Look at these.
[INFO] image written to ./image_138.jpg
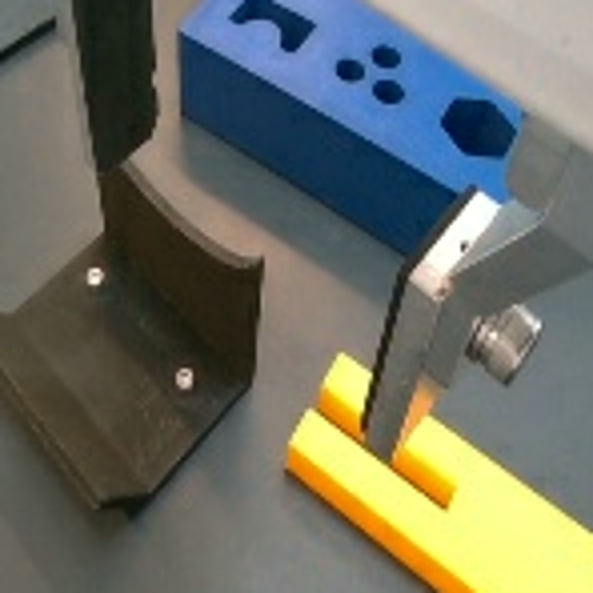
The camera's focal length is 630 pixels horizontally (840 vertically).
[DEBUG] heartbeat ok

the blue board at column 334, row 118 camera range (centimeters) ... 38.1
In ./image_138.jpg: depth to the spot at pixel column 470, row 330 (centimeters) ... 11.6
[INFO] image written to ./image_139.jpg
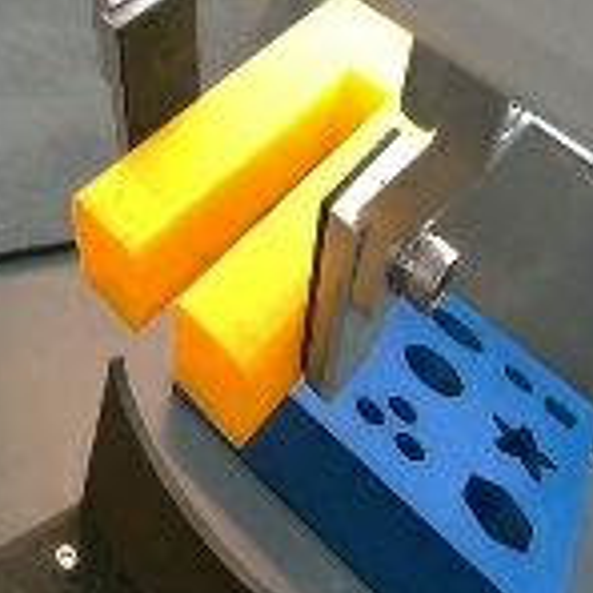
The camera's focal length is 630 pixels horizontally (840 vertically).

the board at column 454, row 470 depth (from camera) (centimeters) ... 36.4
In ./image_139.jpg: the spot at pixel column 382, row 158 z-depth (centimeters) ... 10.9
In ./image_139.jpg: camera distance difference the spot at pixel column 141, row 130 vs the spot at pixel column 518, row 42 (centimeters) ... 7.9
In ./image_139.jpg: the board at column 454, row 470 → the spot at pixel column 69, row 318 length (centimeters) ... 24.7
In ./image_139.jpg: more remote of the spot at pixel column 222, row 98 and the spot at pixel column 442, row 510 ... spot at pixel column 442, row 510
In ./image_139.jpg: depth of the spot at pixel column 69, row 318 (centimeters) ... 39.4
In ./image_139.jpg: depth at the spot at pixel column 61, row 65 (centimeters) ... 45.8
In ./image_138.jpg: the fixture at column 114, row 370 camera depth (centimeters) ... 32.7
